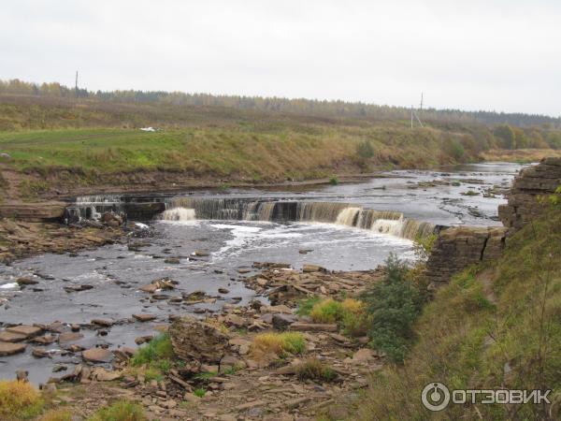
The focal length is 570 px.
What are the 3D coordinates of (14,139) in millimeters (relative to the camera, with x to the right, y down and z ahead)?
(-21229, -5634, 45438)

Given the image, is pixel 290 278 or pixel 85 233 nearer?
pixel 290 278

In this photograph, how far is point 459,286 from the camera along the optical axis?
42.4 ft

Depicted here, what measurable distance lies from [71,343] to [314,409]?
24.8ft

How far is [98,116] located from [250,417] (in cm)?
6343

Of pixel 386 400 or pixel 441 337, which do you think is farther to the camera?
pixel 441 337

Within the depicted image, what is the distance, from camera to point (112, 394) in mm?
10938

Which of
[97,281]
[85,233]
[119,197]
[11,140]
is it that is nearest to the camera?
[97,281]

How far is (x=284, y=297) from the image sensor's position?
18.8m

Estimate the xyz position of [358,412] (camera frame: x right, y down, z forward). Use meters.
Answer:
(1.17, 3.02, 8.55)

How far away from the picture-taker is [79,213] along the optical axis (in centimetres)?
3262

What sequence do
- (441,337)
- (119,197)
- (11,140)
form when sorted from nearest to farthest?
(441,337)
(119,197)
(11,140)

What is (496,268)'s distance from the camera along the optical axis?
42.3 ft

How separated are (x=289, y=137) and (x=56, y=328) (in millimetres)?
47091

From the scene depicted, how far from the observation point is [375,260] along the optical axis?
25234mm

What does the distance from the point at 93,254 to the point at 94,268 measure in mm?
2797

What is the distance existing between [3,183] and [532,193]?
1242 inches

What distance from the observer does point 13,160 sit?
38500mm

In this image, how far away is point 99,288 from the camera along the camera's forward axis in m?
20.1

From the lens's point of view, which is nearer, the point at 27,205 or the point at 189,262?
the point at 189,262

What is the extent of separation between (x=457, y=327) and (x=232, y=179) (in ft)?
126

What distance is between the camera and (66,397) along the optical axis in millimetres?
10828

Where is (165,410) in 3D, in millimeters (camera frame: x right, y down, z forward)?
(-2060, 3561, 10156)
